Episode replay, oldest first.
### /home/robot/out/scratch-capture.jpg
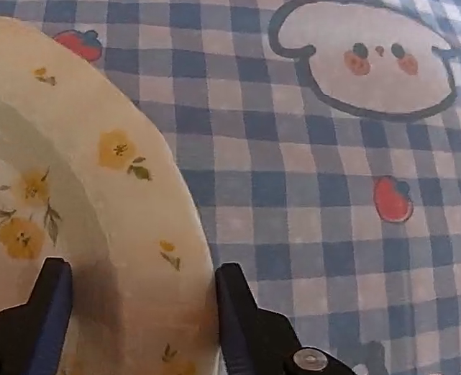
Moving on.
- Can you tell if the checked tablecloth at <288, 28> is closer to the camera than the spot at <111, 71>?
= no
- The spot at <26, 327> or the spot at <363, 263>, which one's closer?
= spot at <26, 327>
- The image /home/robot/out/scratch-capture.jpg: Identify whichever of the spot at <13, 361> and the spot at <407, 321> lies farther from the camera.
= spot at <407, 321>
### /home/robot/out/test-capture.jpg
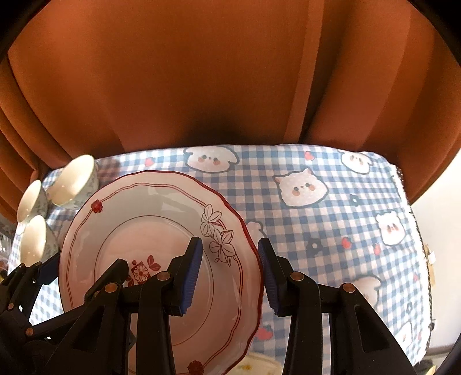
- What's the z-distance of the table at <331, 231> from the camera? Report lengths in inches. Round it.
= 10
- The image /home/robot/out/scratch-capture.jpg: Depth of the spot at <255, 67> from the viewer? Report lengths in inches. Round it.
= 8
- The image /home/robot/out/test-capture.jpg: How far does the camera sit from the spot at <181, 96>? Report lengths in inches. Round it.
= 10
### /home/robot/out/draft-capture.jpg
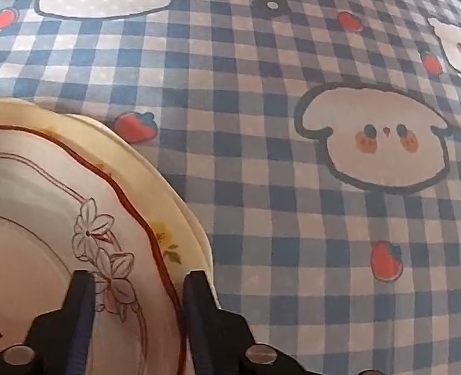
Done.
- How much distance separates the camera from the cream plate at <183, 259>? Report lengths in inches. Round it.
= 5
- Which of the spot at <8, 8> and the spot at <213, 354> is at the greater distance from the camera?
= spot at <8, 8>
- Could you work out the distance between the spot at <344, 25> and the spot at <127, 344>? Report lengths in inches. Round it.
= 11
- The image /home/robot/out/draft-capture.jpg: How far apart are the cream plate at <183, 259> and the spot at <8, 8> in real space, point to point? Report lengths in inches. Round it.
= 9
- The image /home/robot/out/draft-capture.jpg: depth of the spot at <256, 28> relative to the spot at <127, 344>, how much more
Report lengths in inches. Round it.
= 5
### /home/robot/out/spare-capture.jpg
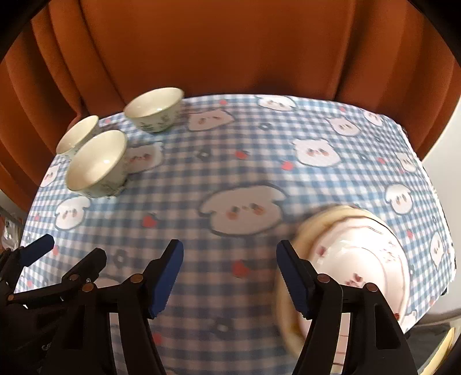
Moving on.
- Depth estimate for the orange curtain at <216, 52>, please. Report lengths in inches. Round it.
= 12
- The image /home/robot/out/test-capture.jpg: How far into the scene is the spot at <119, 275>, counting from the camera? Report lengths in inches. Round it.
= 4
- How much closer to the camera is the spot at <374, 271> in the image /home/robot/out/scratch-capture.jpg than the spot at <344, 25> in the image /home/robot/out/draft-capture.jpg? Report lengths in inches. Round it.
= 4
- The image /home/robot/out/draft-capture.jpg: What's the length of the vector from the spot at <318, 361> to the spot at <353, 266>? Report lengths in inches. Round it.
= 2
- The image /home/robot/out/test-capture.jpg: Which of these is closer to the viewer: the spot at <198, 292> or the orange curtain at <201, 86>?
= spot at <198, 292>
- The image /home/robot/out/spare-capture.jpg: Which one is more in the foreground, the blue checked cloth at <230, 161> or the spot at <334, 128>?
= blue checked cloth at <230, 161>
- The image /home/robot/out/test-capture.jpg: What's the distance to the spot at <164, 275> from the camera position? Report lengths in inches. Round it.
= 3
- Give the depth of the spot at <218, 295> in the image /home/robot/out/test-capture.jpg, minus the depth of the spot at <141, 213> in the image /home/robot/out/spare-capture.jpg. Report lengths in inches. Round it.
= -5
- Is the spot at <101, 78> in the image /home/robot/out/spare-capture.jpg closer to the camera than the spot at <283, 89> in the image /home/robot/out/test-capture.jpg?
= no
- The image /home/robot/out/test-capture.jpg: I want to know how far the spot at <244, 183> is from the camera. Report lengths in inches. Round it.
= 12
